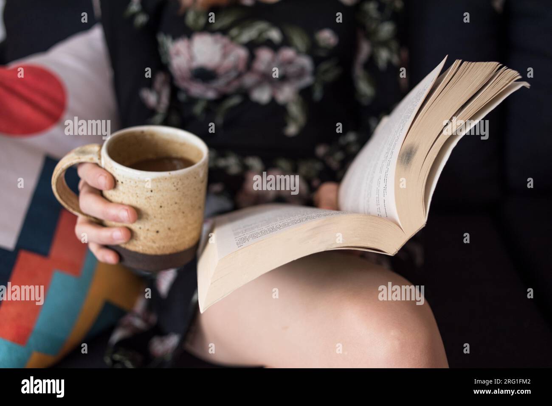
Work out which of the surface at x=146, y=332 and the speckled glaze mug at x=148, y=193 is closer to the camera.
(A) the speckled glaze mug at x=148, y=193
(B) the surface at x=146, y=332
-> A
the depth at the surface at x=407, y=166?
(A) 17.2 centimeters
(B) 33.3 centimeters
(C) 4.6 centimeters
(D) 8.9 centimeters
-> B
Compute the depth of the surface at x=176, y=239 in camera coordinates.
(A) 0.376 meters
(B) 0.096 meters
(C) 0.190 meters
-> A
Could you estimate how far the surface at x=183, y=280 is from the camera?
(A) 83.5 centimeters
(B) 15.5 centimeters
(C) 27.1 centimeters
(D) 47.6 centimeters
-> D
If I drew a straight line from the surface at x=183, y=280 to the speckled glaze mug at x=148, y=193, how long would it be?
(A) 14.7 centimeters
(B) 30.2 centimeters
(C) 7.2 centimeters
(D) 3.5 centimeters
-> A
